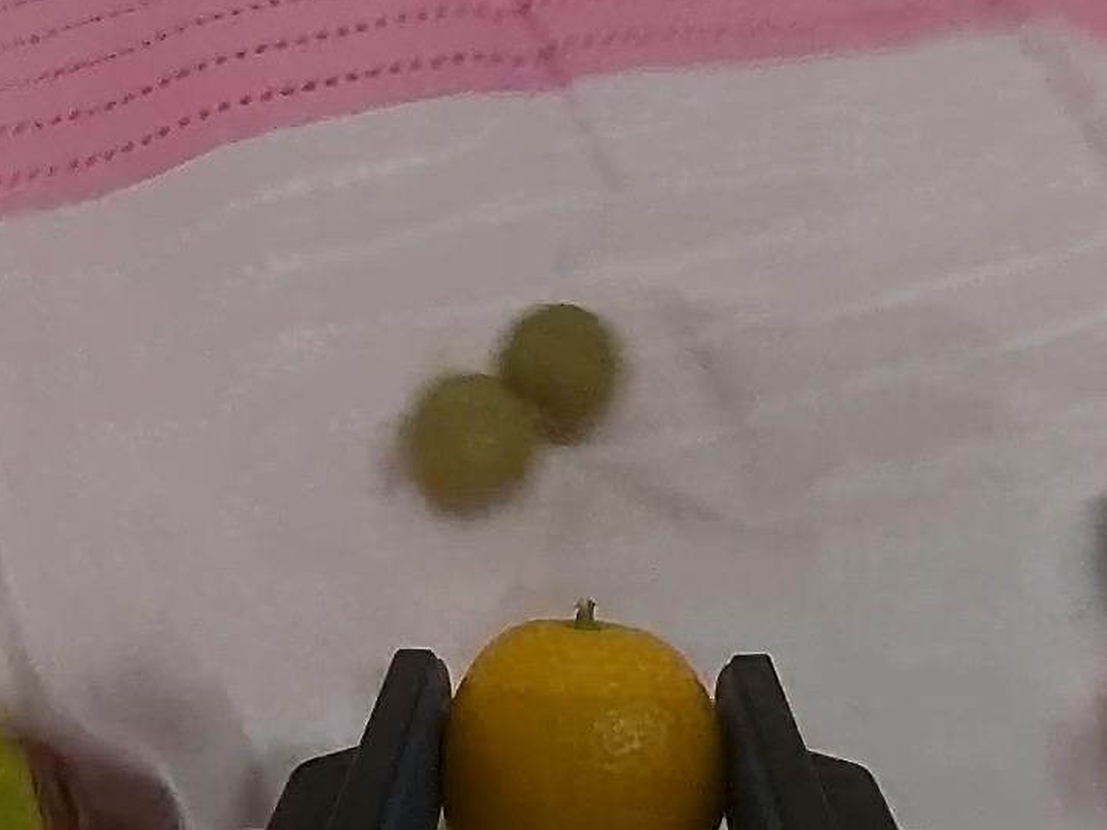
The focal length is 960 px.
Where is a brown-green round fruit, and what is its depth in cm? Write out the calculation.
Location: (560, 357)
Endpoints: (524, 314), (602, 416)
Size in the image = sqrt((602 - 524)^2 + (416 - 314)^2) = 128 px
Actual size: about 2.4 cm
Depth = focal length * actual size / size in the image = 960 * 2.4 / 128 = 18.0 cm
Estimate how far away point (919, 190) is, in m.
0.225
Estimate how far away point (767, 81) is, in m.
0.239
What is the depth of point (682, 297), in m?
0.206
